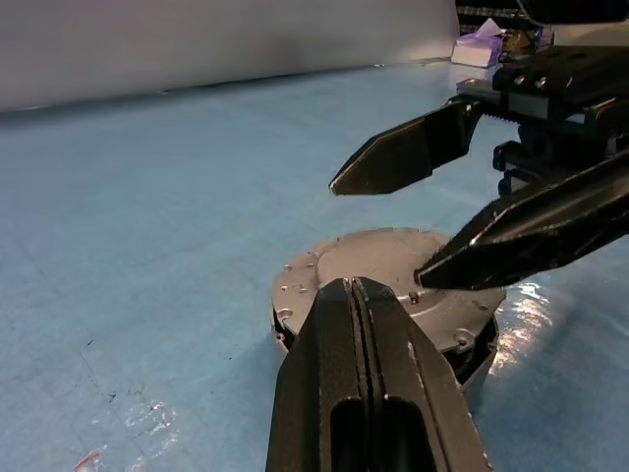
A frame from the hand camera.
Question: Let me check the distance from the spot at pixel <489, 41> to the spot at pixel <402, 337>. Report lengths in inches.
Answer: roughly 41 in

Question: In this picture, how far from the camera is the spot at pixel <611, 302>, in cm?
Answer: The camera is 22 cm from the spot at pixel <611, 302>.

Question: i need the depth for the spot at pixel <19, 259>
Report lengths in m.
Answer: 0.21 m or so.

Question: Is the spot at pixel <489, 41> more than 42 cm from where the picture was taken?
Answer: yes

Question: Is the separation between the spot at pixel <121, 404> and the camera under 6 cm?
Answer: no

